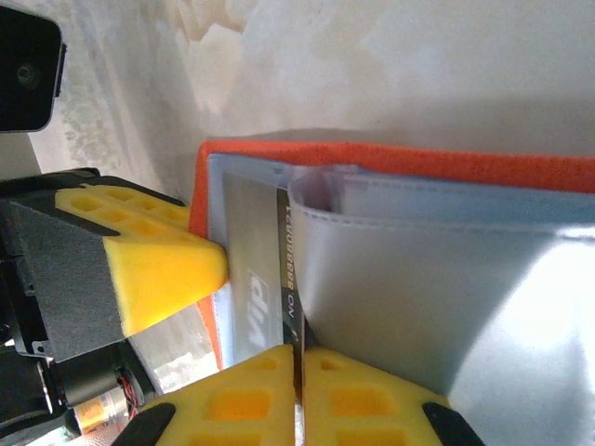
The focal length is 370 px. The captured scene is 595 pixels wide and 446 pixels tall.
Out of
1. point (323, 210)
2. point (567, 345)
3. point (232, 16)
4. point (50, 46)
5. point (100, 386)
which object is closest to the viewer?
point (567, 345)

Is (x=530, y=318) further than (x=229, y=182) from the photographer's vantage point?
No

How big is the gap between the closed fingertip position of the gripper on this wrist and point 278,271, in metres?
0.02

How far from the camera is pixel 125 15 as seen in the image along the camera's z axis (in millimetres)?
165

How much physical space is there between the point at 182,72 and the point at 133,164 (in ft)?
0.32

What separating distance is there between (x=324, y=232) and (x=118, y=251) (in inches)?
2.87

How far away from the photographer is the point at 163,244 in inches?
4.67

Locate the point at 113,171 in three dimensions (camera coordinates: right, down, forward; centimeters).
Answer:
(-12.9, -3.9, 25.4)

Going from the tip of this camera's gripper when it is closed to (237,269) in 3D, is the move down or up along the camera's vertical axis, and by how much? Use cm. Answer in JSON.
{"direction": "up", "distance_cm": 2.1}

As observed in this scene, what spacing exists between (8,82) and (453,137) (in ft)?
0.50

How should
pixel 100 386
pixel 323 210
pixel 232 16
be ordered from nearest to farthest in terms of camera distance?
1. pixel 323 210
2. pixel 232 16
3. pixel 100 386

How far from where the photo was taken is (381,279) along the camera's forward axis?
0.07 m

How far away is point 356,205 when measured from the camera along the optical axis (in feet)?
0.23

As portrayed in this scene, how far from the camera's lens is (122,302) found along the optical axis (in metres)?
0.12

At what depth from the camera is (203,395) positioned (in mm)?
67

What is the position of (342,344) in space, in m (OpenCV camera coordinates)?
(0.009, 0.025, 0.077)

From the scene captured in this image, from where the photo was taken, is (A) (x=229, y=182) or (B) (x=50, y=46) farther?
(B) (x=50, y=46)

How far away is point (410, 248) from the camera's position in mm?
61

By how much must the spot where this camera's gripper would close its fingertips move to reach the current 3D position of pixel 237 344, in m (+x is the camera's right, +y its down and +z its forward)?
(-0.023, 0.008, 0.040)

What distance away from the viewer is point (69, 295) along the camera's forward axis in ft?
0.39

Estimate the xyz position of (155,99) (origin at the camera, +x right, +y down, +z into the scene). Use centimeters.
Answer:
(-6.3, -5.6, 16.1)

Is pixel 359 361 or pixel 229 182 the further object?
pixel 229 182

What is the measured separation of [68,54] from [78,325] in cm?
25.2

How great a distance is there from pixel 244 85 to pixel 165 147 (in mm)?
75

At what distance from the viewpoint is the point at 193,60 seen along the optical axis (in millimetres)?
125

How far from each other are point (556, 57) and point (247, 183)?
74 mm

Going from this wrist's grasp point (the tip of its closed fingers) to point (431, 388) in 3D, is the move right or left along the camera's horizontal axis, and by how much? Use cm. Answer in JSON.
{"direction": "right", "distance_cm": 2.4}
